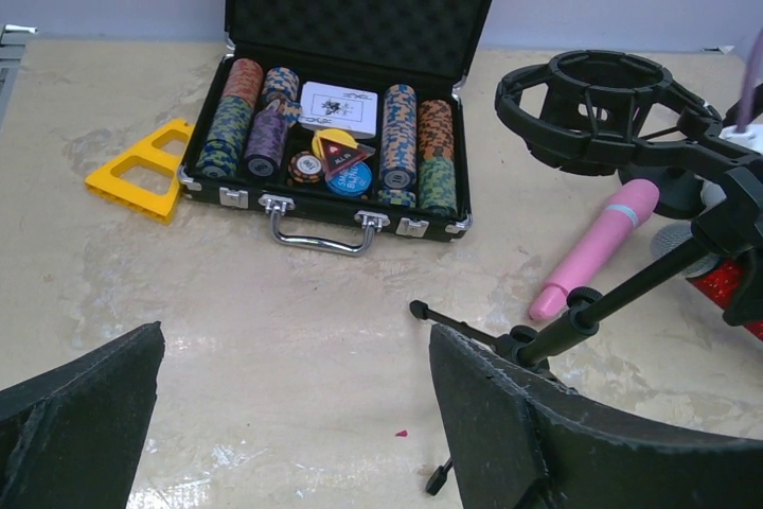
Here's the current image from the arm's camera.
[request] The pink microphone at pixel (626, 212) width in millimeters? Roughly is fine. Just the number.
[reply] 34
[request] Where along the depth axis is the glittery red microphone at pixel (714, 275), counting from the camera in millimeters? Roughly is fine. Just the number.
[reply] 442
